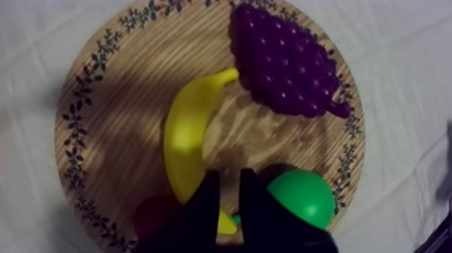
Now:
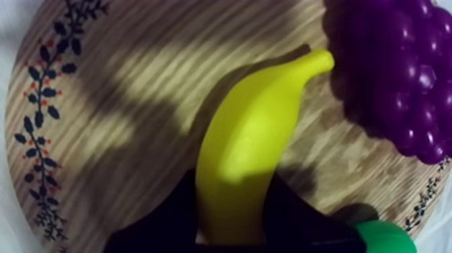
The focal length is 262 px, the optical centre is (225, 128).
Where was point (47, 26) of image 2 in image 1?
[87, 56]
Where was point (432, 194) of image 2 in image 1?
[352, 159]
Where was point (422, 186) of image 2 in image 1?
[339, 151]
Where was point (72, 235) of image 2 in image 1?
[87, 183]
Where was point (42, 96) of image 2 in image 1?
[82, 92]
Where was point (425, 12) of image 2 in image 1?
[279, 25]
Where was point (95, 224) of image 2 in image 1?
[103, 173]
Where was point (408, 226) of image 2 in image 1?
[338, 187]
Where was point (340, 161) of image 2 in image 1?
[257, 129]
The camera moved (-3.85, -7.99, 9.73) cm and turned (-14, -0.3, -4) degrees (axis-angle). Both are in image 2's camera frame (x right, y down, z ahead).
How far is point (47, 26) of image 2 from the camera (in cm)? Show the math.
Match in image 1: (87, 56)
Lens distortion: too large to triangulate
Estimated depth ≈ 9.8 cm
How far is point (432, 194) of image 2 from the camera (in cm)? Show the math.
Match in image 1: (352, 159)
Lens distortion: too large to triangulate
Estimated depth ≈ 17.1 cm
